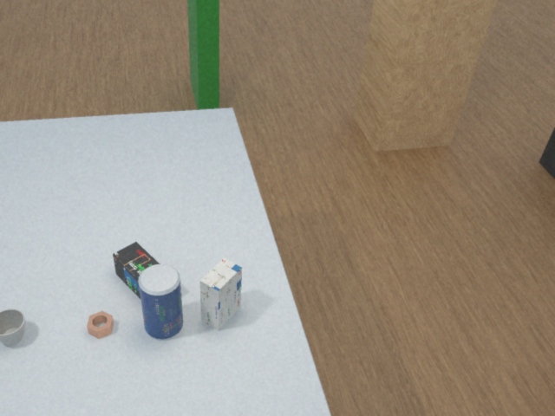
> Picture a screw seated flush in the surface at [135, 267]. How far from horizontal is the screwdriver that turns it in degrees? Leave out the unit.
90
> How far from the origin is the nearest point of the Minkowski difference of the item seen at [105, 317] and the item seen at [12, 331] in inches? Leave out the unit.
3.8
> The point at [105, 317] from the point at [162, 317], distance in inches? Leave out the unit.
4.6
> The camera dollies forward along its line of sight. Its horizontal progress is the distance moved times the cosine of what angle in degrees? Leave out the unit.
41
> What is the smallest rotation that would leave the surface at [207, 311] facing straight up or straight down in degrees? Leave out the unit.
90
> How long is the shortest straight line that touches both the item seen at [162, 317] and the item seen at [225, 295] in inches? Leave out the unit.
1.2
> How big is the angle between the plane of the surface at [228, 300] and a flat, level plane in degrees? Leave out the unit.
90
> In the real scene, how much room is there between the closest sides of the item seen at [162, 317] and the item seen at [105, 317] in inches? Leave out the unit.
2.1
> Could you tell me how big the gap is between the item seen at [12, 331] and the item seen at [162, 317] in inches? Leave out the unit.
7.4
